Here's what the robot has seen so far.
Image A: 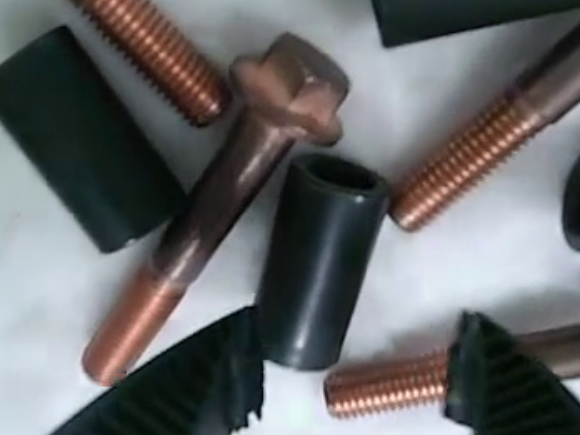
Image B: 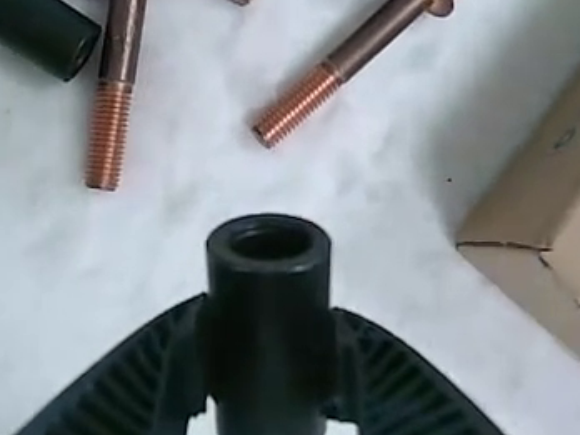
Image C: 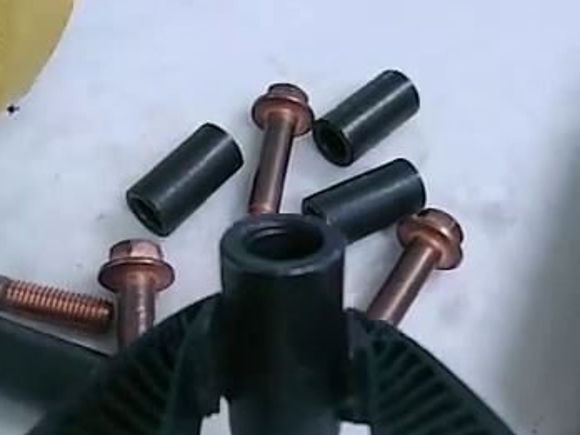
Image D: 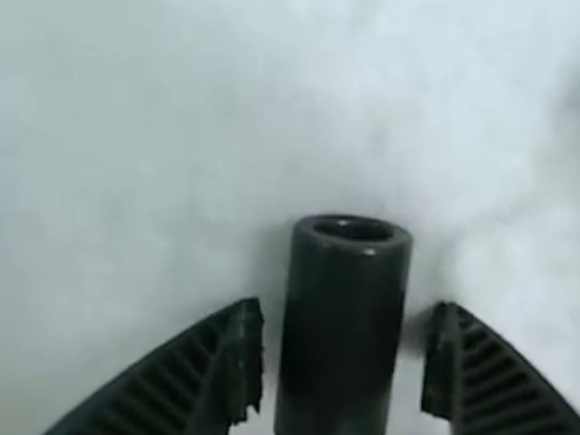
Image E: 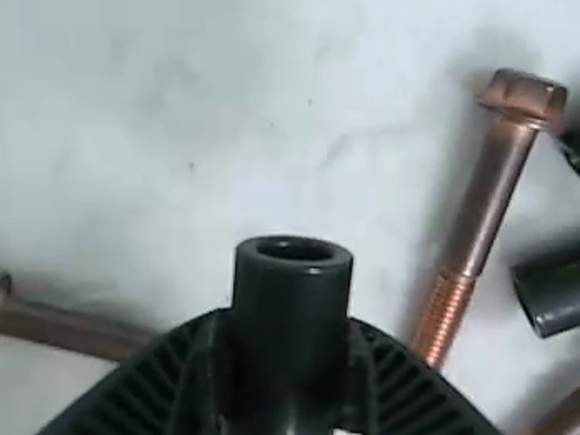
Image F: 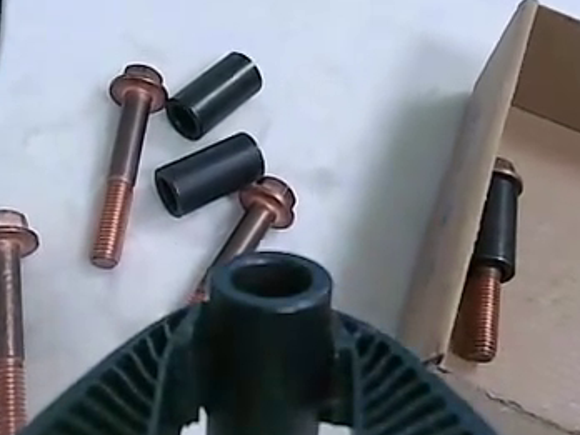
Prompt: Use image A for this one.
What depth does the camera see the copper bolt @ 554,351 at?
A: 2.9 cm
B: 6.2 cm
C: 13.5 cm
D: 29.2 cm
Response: C: 13.5 cm

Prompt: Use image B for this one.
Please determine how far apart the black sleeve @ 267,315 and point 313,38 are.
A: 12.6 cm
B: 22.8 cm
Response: A: 12.6 cm

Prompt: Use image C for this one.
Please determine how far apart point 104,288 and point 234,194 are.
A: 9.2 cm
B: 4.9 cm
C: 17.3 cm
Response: B: 4.9 cm

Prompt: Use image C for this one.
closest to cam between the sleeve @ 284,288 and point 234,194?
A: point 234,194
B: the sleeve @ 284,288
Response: B: the sleeve @ 284,288

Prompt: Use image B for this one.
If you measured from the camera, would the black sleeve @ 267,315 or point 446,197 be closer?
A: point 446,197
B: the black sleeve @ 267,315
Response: B: the black sleeve @ 267,315

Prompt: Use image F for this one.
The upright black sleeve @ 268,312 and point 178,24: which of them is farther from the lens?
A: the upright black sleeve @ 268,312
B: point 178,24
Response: B: point 178,24

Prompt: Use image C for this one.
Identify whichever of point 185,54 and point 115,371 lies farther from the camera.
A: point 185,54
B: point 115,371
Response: A: point 185,54

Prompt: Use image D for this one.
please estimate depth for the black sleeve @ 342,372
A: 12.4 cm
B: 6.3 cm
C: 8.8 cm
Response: A: 12.4 cm

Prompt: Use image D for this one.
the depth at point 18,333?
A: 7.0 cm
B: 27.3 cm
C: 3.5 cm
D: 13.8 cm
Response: D: 13.8 cm

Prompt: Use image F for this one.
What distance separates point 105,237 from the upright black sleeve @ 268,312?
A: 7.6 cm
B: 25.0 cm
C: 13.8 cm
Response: C: 13.8 cm

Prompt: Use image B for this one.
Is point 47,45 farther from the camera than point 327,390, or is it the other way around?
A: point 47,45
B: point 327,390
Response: A: point 47,45

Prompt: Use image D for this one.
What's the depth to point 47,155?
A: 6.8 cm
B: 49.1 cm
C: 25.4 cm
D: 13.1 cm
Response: D: 13.1 cm

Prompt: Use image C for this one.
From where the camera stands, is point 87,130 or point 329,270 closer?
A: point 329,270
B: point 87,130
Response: A: point 329,270

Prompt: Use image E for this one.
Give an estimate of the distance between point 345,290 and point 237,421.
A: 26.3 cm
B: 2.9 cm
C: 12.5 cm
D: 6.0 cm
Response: B: 2.9 cm

